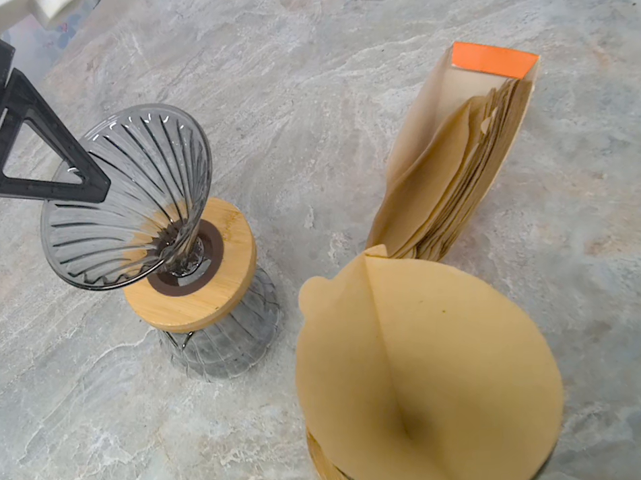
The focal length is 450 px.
How far are the point at [229, 280] and the point at [386, 393] from each other? I need it in millimetres.
approx. 117 millimetres
Distance from the point at [295, 258] to the point at [143, 419]? I need it in millimetres.
approx. 191 millimetres
Between the point at [390, 244] and the point at [219, 28], how far is it? I need it in millimetres.
approx. 419 millimetres
From the camera, how far is the point at [229, 280]? I need it in millimetres.
approx. 296 millimetres
distance camera the point at [386, 393]
I need it in millimetres.
approx. 244 millimetres
What's the camera's distance to the point at [521, 404]? I need it in millimetres.
approx. 188 millimetres
If I'm looking through this camera, how far away is the point at [390, 244]? I need it in millimetres.
approx. 380 millimetres
